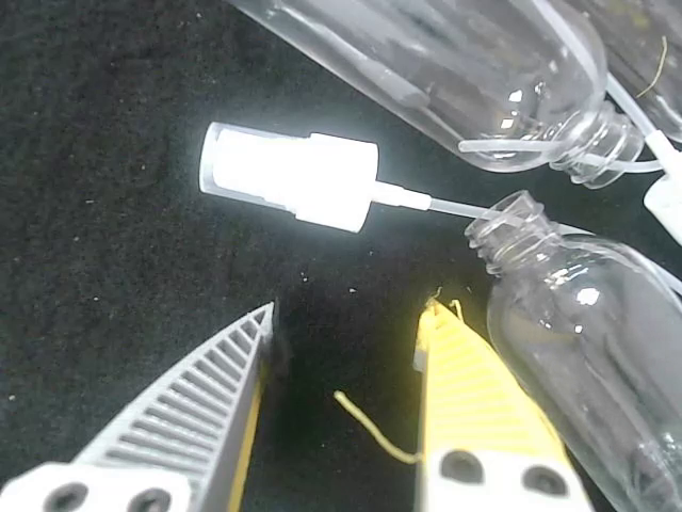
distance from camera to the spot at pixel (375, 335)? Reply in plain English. It's 0.151 m away.
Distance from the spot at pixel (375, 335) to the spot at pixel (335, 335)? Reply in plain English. About 0.013 m apart.
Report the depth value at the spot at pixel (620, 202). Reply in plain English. About 0.154 m from the camera.
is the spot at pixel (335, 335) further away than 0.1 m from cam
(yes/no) yes
